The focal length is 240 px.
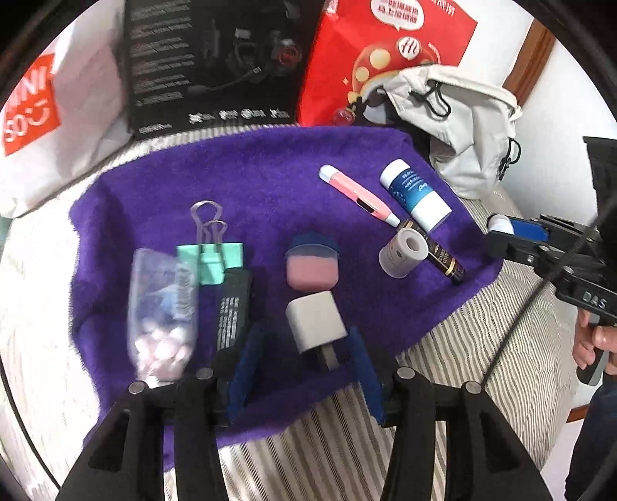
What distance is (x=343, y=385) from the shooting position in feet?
0.345

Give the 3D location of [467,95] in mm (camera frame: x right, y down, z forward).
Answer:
(190, -201, 170)

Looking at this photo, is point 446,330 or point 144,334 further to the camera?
point 446,330

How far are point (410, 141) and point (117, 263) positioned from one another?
0.329 metres

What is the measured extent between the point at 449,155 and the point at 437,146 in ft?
0.080

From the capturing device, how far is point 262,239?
17.2cm

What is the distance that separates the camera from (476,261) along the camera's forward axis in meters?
0.195

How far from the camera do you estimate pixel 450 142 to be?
0.208 metres

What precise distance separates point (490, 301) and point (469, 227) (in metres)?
0.084

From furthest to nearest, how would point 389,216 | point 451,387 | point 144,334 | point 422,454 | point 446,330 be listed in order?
point 389,216, point 446,330, point 144,334, point 451,387, point 422,454

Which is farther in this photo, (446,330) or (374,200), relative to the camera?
(374,200)

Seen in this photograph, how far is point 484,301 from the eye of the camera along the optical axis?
0.196 metres

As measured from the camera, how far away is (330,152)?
0.232 m

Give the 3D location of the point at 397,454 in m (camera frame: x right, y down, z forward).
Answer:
(0.024, 0.048, 0.043)

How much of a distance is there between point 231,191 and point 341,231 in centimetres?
10.0

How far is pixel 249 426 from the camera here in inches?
3.48

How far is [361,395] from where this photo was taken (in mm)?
137
